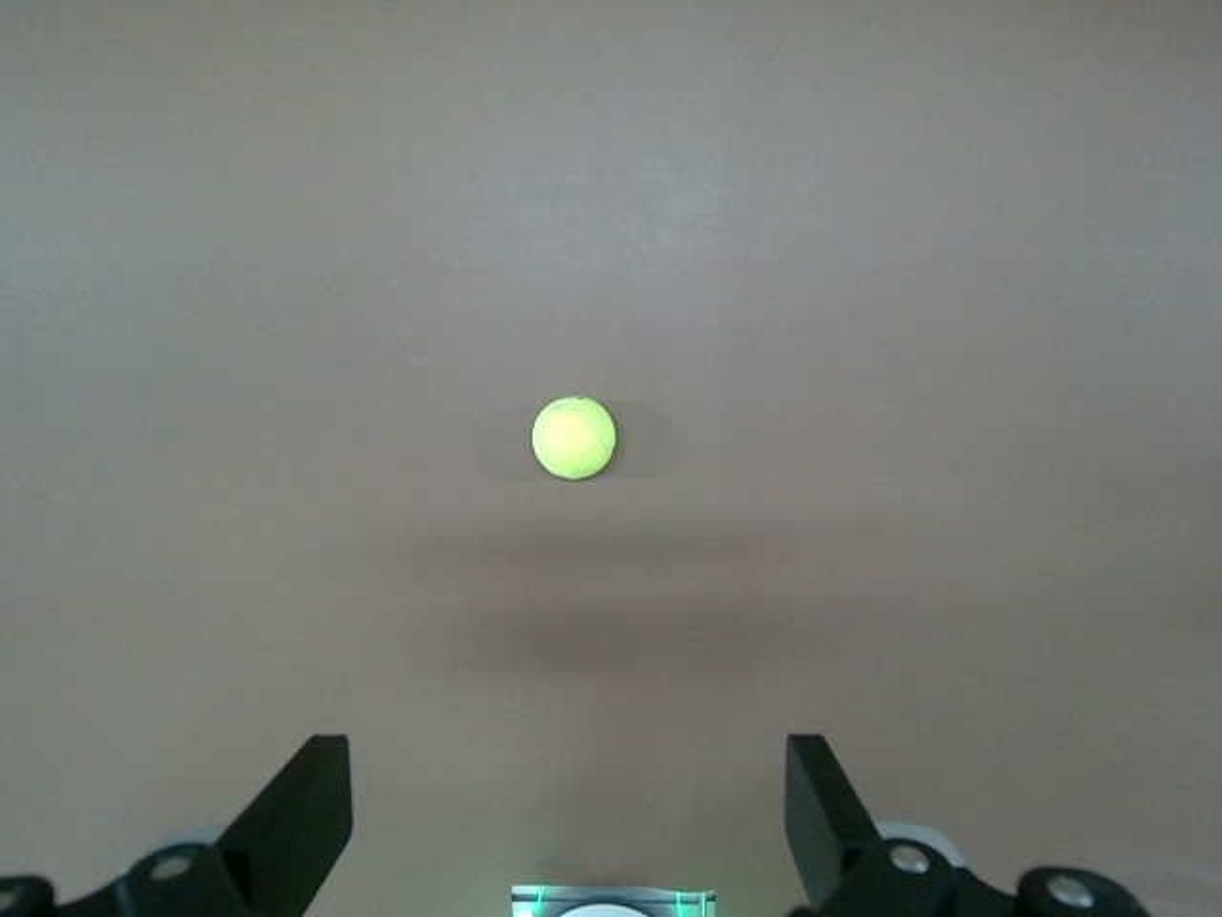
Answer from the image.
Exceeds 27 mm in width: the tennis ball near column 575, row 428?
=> yes
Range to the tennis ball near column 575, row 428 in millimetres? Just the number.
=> 569
